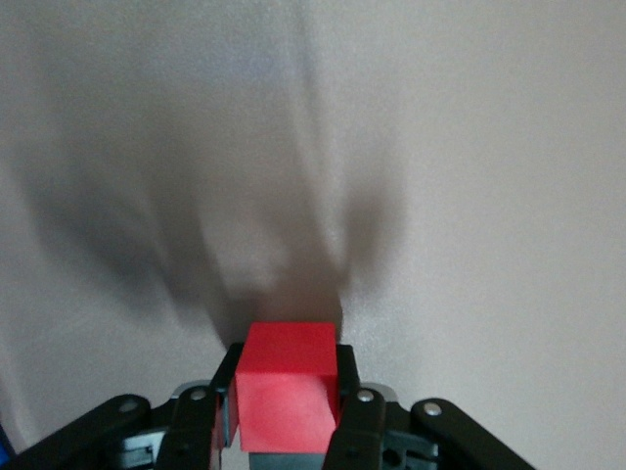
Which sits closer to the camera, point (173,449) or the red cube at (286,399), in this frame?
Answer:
point (173,449)
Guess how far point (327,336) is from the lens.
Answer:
15.2 centimeters
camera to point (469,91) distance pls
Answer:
13.0 centimeters
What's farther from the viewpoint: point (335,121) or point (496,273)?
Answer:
point (496,273)
